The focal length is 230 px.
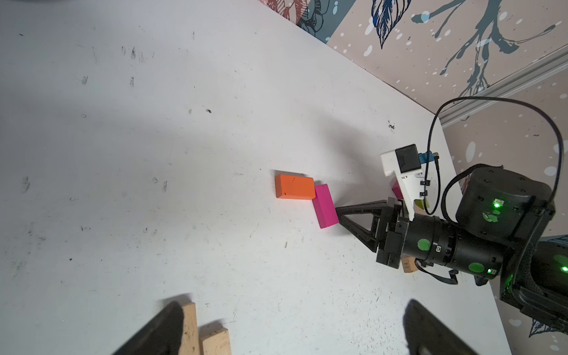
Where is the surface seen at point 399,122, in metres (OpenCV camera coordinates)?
(0.315, -0.140, 0.605)

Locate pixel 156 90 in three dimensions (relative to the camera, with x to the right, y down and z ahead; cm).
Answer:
(-14.8, -9.5, 27.1)

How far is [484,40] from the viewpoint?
0.571 meters

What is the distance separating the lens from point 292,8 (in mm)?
483

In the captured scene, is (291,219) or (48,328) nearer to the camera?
(48,328)

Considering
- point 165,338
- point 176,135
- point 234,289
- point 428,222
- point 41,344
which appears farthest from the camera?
point 428,222

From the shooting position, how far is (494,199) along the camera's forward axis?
0.224 metres

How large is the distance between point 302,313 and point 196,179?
7.86 inches

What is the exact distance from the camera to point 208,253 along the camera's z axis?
0.244 meters

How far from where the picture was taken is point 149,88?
0.877 feet

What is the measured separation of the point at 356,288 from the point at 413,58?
591mm

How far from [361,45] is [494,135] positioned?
0.520 meters

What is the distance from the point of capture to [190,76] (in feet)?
0.989

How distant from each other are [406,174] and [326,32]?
1.329ft

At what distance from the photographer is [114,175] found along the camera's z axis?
222 mm

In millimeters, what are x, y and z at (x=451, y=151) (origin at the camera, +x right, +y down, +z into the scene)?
(607, -89, 799)

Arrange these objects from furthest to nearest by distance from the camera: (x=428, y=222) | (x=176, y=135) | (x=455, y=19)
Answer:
1. (x=455, y=19)
2. (x=428, y=222)
3. (x=176, y=135)

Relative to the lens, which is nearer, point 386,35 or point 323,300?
point 323,300

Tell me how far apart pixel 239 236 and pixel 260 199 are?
5.3cm

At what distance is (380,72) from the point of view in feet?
2.115

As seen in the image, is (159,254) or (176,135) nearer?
(159,254)

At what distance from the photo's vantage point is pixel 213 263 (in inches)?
9.60

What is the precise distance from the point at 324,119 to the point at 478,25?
0.478m
